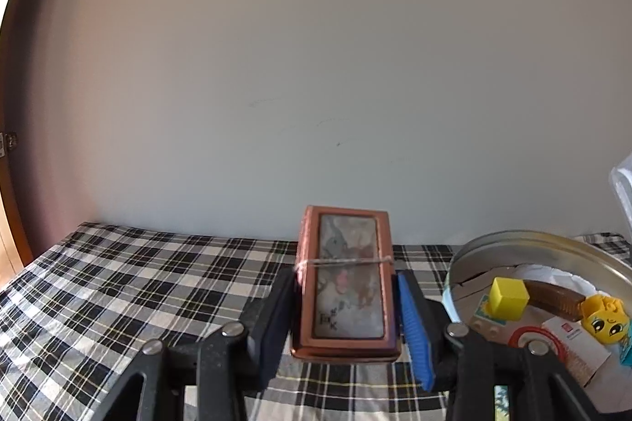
What should the robot do to move the yellow cube located at column 509, row 298 to where the copper-brown framed box located at column 344, row 282 is? Give the distances along the camera's left/right, up/down and forward/back.

13 cm to the left, 4 cm up and 8 cm back.

to bring the copper-brown framed box located at column 344, row 282 to the brown bar, closer to camera or farther from camera?

Farther.

With fingers that open to 1.8 cm, is the copper-brown framed box located at column 344, row 282 narrow enough for the gripper to close around it? (Y/N)

N.

To end up at the plaid cloth located at column 126, row 282, does the copper-brown framed box located at column 344, row 282 have to move farther from the camera or closer to it?

Farther.

Horizontal direction for moving the brown bar to the copper-brown framed box located at column 344, row 282? (left/right)

Left.

Against the yellow cube located at column 509, row 298, is the plaid cloth located at column 126, row 282 positioned right or left in this shot?

Left.

